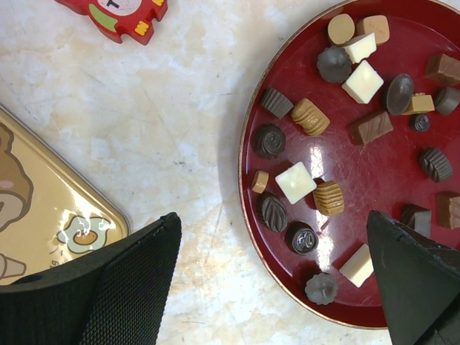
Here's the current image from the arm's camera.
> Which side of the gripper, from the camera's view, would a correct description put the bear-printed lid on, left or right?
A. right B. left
B
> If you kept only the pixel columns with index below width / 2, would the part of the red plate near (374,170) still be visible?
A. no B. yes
A
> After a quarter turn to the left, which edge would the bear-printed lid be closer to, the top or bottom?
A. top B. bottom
B
